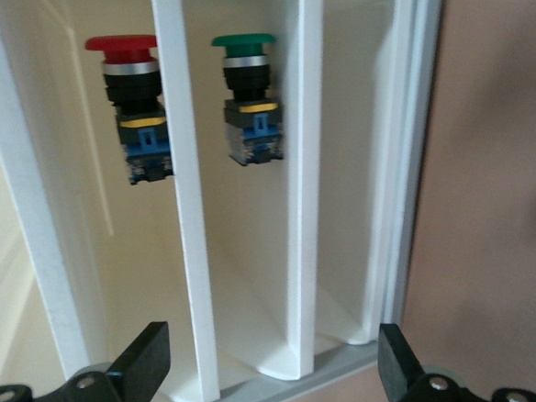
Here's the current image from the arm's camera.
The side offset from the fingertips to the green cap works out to 18mm left.
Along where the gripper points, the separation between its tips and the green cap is 53mm.
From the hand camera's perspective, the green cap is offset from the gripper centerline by 153mm up.
